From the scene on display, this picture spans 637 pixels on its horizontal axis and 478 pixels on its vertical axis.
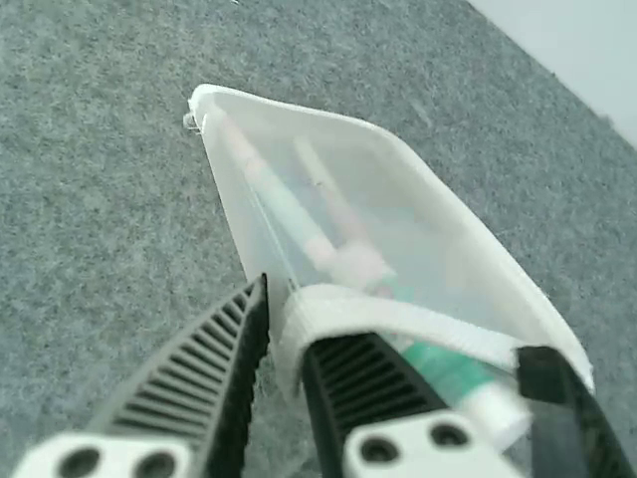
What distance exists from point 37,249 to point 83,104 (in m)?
0.084

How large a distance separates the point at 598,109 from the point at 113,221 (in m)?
0.391

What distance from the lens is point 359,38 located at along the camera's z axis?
323 mm

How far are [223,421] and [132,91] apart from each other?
23.3cm

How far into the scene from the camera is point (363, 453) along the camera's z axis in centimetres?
7.2

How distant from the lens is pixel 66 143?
24.0 cm

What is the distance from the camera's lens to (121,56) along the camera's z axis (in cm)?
26.4

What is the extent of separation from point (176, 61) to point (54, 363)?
0.183 meters

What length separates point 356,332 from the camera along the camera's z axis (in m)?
0.105

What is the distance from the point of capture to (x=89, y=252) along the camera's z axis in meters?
0.230

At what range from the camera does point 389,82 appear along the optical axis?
0.326 m

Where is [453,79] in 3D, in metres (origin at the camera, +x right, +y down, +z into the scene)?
(0.103, -0.126, 0.344)

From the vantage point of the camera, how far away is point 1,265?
0.712ft

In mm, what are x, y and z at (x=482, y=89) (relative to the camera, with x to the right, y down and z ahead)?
(127, -120, 351)

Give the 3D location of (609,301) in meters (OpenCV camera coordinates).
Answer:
(0.227, 0.045, 0.352)

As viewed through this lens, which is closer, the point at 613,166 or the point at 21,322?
the point at 21,322

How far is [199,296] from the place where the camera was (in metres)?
0.243

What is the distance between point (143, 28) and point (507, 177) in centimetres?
27.2

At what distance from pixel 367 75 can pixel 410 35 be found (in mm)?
54

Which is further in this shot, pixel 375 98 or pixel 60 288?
pixel 375 98

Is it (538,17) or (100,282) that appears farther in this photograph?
(538,17)
